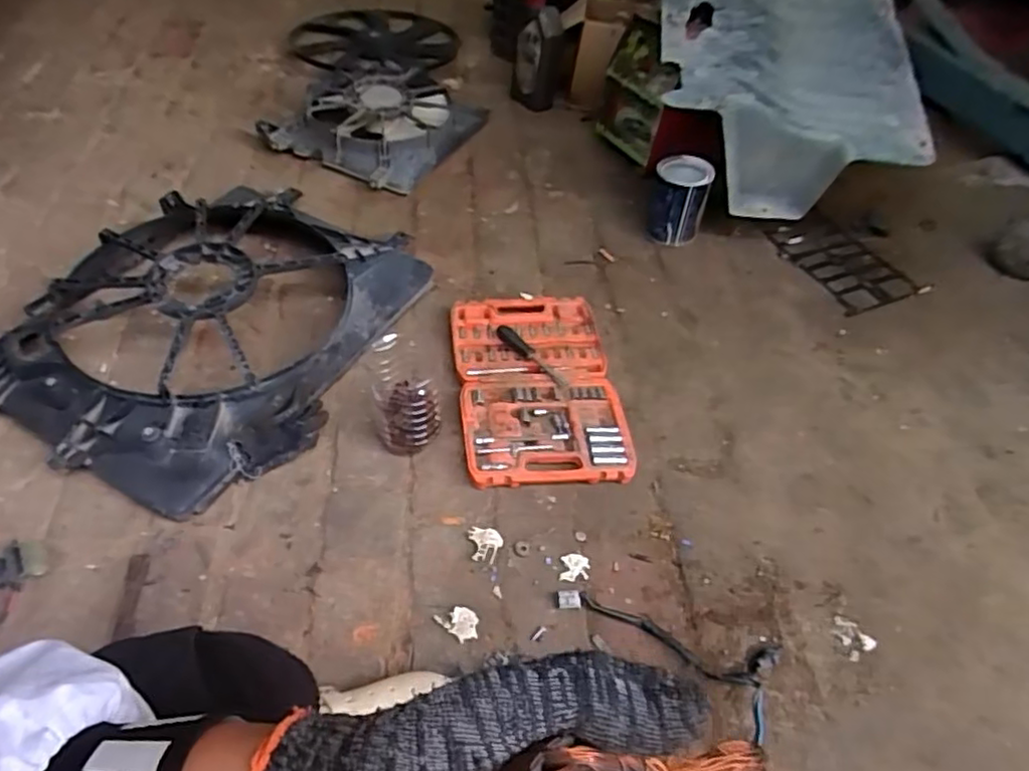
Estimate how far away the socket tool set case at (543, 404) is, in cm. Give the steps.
Edges: (543, 297), (543, 484)
Physical size ≈ 30.4 cm
Apparent size = 484 - 297 = 187 px
Focal length ≈ 650 px
Distance = focal length * physical size / apparent size = 650 * 30.4 / 187 = 105.7 cm
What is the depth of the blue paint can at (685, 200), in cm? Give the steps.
Edges: (690, 155), (662, 245)
Physical size ≈ 18.5 cm
Apparent size = sqrt((690 - 662)^2 + (245 - 155)^2) = 94 px
Distance = focal length * physical size / apparent size = 650 * 18.5 / 94 = 127.9 cm
